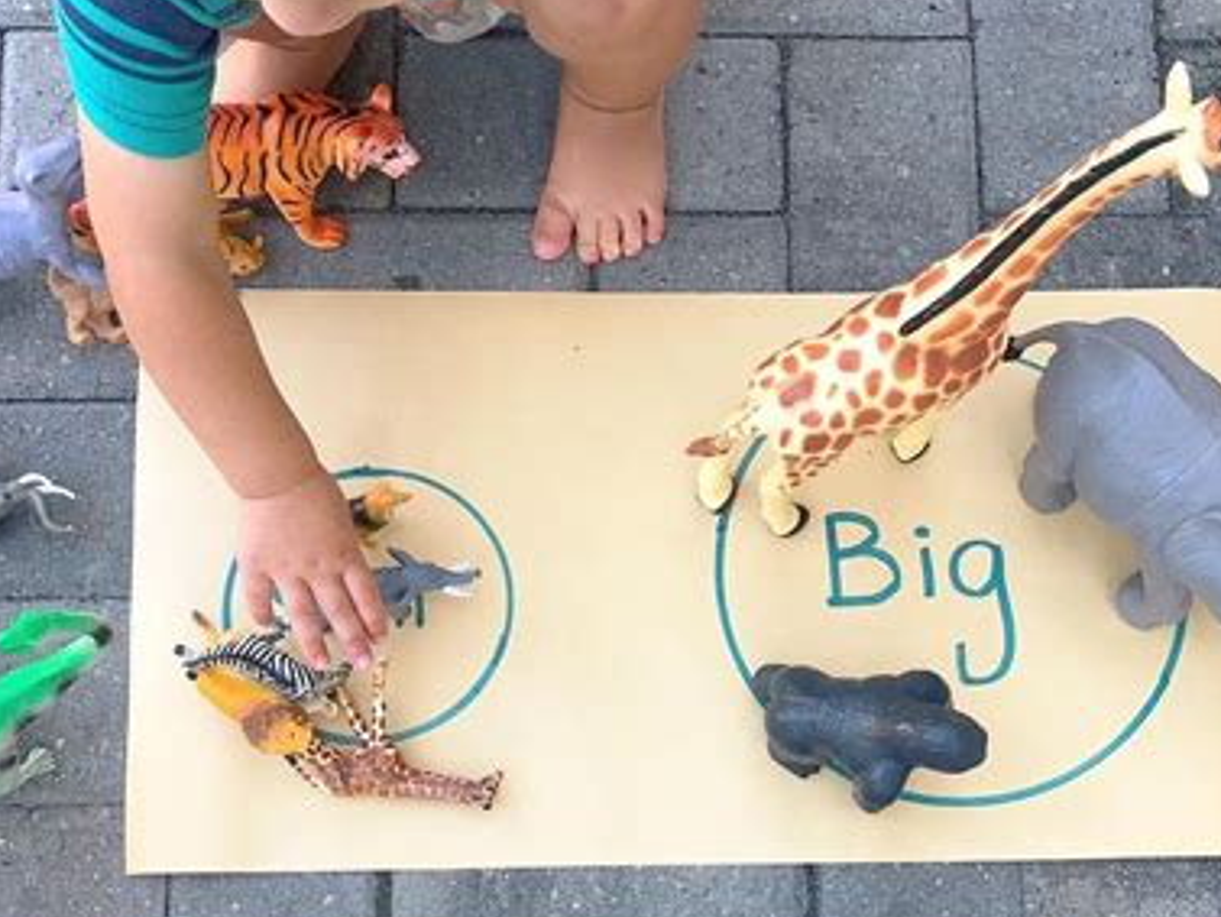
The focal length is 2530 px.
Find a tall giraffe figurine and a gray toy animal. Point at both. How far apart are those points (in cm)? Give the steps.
Tall giraffe figurine: at (940, 319), depth ~ 107.7 cm
Gray toy animal: at (866, 727), depth ~ 115.9 cm
Gap across the image ~ 18.0 cm
Depth gap = 115.9 - 107.7 = 8.2 cm
Straight-line distance = sqrt(gap across the image**2 + depth gap**2) = sqrt(18.0**2 + 8.2**2) = 19.8 cm
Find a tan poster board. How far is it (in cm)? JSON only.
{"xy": [691, 604], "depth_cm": 126.9}
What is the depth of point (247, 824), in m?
1.240
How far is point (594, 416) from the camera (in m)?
1.290
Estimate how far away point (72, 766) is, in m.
1.249
